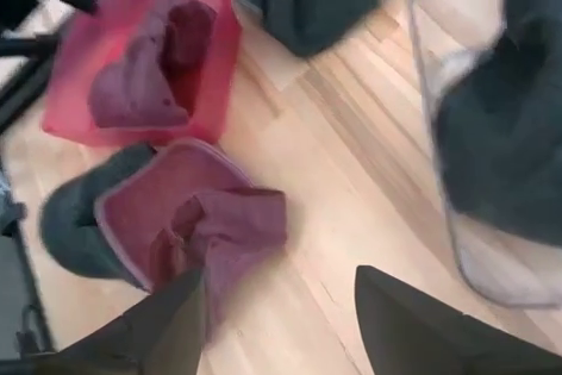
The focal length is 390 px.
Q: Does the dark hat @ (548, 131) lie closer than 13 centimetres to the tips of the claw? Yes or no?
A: no
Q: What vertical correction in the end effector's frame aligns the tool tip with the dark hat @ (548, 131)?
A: up 2.1 centimetres
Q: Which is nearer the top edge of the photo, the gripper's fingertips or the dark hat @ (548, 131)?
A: the dark hat @ (548, 131)
